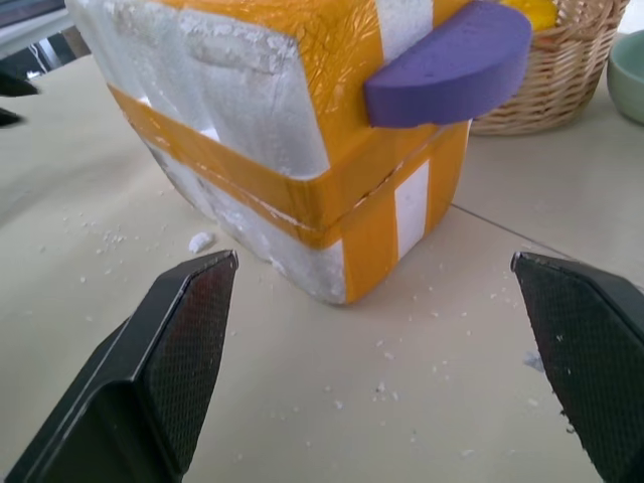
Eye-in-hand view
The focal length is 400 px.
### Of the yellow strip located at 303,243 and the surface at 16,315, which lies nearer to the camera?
The yellow strip located at 303,243

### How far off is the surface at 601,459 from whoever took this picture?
6.8cm

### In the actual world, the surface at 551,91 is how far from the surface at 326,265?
27.8cm

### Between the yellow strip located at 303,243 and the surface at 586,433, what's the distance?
16.4cm

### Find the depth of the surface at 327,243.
21.4cm

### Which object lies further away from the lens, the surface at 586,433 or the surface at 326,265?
The surface at 326,265

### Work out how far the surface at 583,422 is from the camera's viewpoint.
7.3cm

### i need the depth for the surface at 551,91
35.1cm

